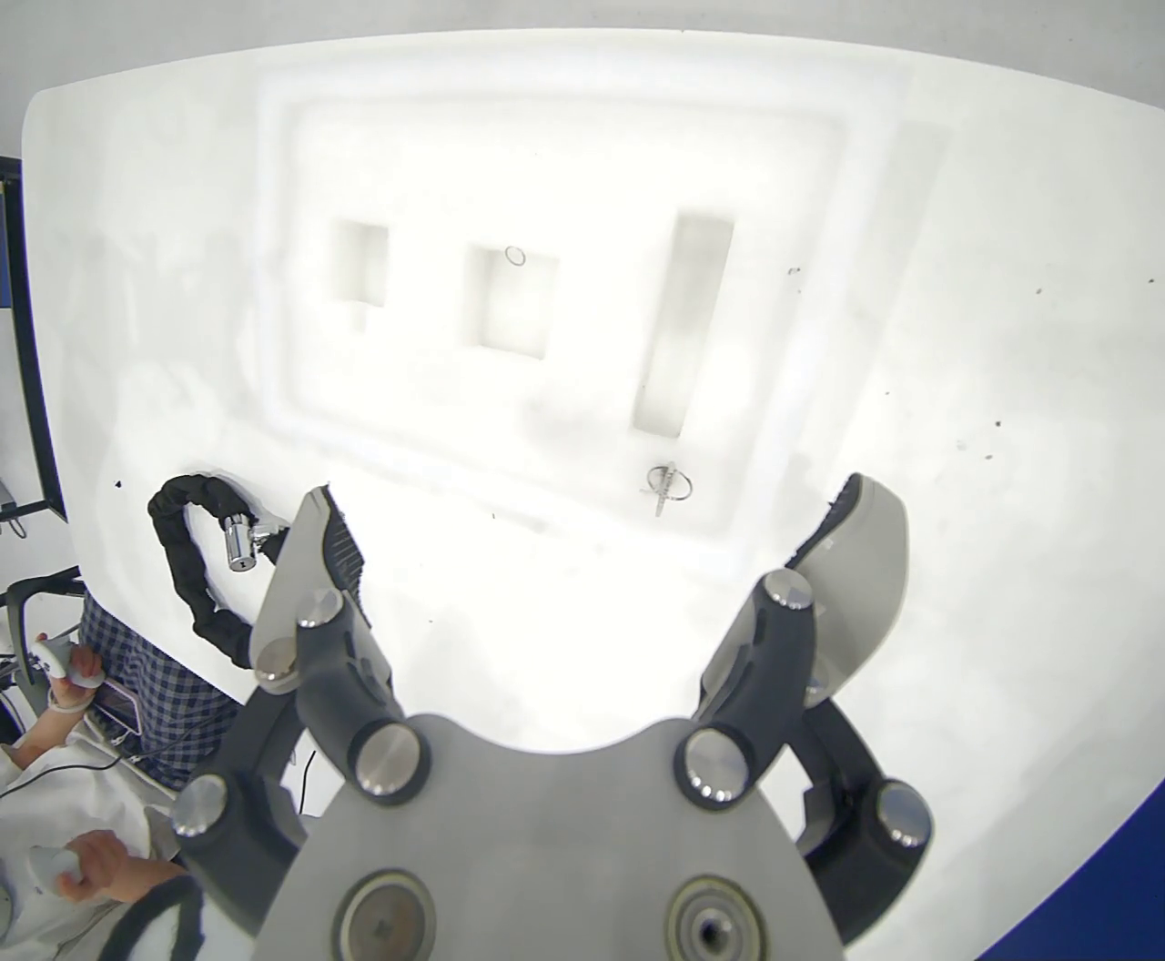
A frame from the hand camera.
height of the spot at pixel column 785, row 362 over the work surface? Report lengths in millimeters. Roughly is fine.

34

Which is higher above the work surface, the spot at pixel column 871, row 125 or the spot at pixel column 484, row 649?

spot at pixel column 871, row 125

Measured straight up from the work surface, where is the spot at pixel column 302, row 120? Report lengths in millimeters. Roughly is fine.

30

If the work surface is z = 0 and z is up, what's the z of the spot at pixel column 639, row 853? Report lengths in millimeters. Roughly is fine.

201

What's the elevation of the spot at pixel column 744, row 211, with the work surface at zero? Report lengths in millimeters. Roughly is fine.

31

